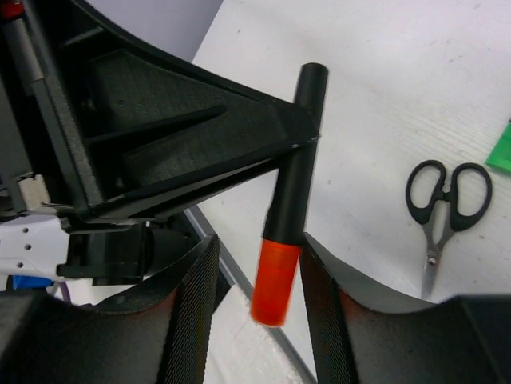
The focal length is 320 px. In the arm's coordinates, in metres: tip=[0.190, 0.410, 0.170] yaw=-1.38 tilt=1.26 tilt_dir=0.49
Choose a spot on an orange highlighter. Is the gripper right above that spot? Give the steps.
Orange highlighter: at (284, 226)
Going straight down, the gripper lands at: (258, 234)
Gap right in the image ≈ 0.028 m
Gap up in the image ≈ -0.001 m
Image right, in the arm's axes = (cos(yaw), sin(yaw)) = (cos(-1.38), sin(-1.38)) = (0.190, -0.982)
Image up, in the arm's axes = (-sin(yaw), cos(yaw)) = (0.982, 0.190)
Move = gap right × image right + gap up × image up = 0.028 × (0.190, -0.982) + (-0.001) × (0.982, 0.190) = (0.004, -0.028) m
New position = tip + move = (0.190, 0.410) + (0.004, -0.028) = (0.194, 0.382) m
Length of the move = √(0.004² + (-0.028)²) = 0.028 m
Lined up (within 0.02 m)? 0.028 ≥ 0.02, so no
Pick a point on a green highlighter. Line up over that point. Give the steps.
Green highlighter: at (499, 159)
Going straight down, the gripper lands at: (258, 234)
Gap right in the image ≈ 0.088 m
Gap up in the image ≈ 0.058 m
Image right, in the arm's axes = (cos(yaw), sin(yaw)) = (cos(-1.38), sin(-1.38)) = (0.190, -0.982)
Image up, in the arm's axes = (-sin(yaw), cos(yaw)) = (0.982, 0.190)
Move = gap right × image right + gap up × image up = 0.088 × (0.190, -0.982) + 0.058 × (0.982, 0.190) = (0.074, -0.075) m
New position = tip + move = (0.190, 0.410) + (0.074, -0.075) = (0.264, 0.335) m
Length of the move = √(0.074² + (-0.075)²) = 0.105 m
Lined up before the move (within 0.02 m)? 0.105 ≥ 0.02, so no
